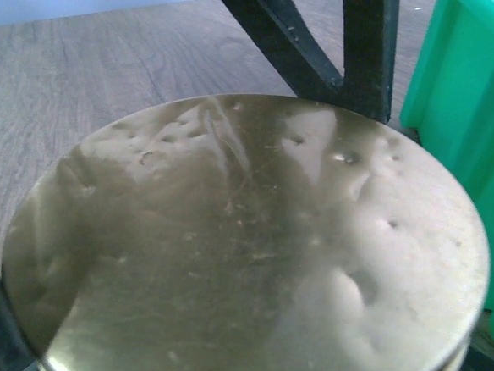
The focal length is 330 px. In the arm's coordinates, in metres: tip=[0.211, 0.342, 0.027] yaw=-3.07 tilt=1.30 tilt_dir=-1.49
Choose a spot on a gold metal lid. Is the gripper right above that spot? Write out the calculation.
Gold metal lid: at (232, 250)
Spot straight below the gripper: (244, 322)
Error right in the image ≈ 0.000 m
Error up in the image ≈ -0.016 m (measured parallel to the ground, though from here the point appears above the landing spot)
Image right, in the arm's axes = (cos(yaw), sin(yaw)) = (cos(-3.07), sin(-3.07)) = (-0.997, -0.072)
Image up, in the arm's axes = (-sin(yaw), cos(yaw)) = (0.072, -0.997)
Move = error right × image right + error up × image up = 0.000 × (-0.997, -0.072) + (-0.016) × (0.072, -0.997) = (-0.001, 0.016) m
Goal = tip + move = (0.211, 0.342) + (-0.001, 0.016) = (0.210, 0.358) m
Length of the move = √((-0.001)² + 0.016²) = 0.016 m
Lined up (within 0.02 m)? 0.016 < 0.02, so yes
